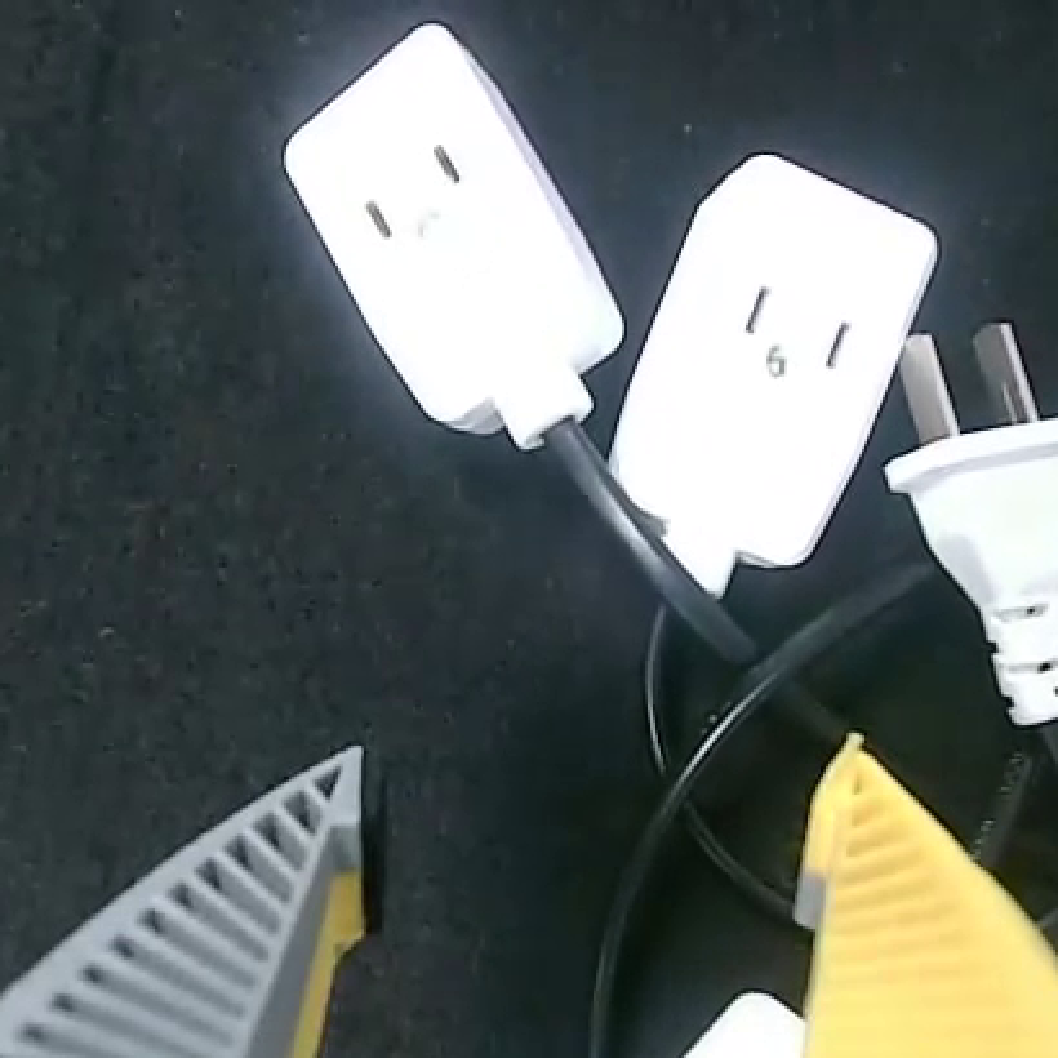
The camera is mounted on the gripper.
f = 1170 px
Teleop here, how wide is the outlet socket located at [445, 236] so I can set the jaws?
1.2 in
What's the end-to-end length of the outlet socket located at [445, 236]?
2.1 in
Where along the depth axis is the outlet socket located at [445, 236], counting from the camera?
6.2 in
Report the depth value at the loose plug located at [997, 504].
5.9 in
